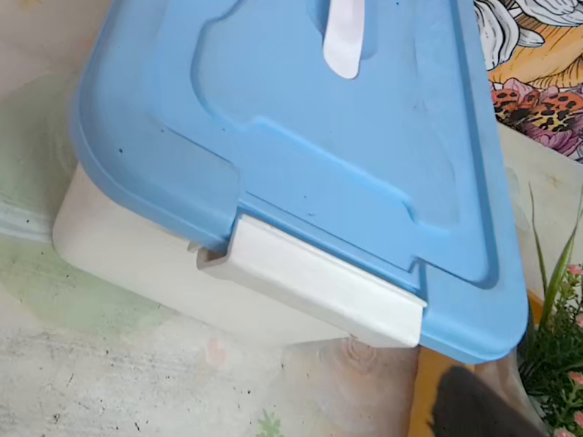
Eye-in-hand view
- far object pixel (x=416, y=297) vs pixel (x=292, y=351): pixel (x=292, y=351)
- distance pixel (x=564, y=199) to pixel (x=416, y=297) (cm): 61.1
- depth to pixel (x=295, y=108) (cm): 23.7
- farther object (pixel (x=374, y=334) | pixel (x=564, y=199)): pixel (x=564, y=199)
